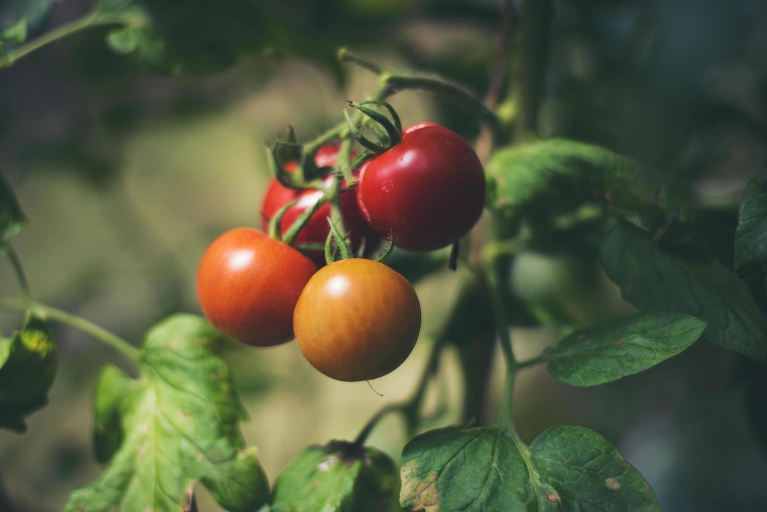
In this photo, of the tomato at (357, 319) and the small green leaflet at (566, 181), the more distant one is the small green leaflet.
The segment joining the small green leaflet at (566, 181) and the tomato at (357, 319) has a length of 9 cm.
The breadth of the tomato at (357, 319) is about 3 cm.
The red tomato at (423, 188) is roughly 3 cm across.
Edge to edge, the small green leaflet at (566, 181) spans 2 cm.
